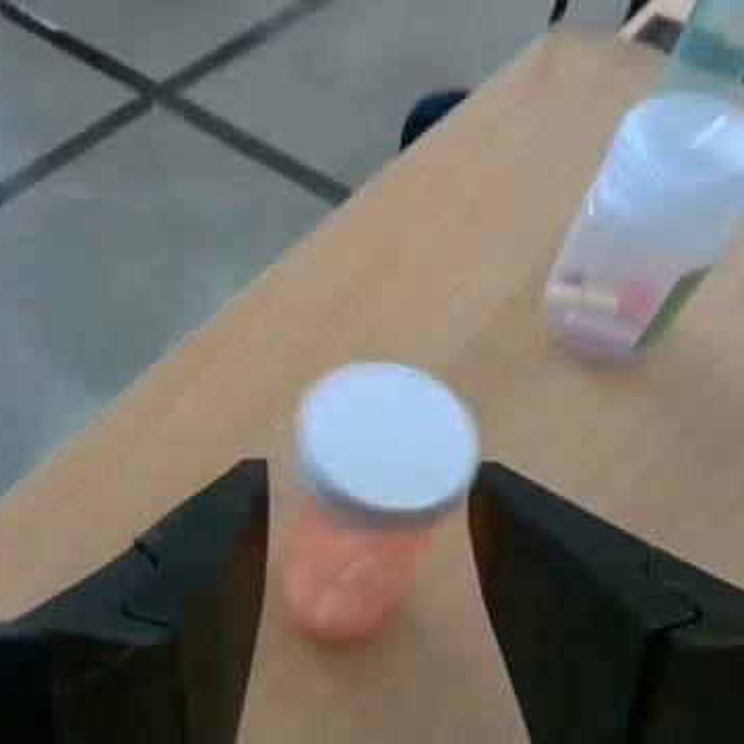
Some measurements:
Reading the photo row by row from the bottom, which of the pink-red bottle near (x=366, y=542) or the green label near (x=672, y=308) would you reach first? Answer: The pink-red bottle.
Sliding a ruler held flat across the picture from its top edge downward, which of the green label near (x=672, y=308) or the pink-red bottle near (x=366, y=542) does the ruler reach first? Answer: The green label.
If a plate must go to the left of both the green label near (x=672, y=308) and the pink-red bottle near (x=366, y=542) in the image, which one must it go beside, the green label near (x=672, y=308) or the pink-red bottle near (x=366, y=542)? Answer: The pink-red bottle.
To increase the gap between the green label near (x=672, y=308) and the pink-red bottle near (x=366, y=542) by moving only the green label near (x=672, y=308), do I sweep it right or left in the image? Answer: Right.
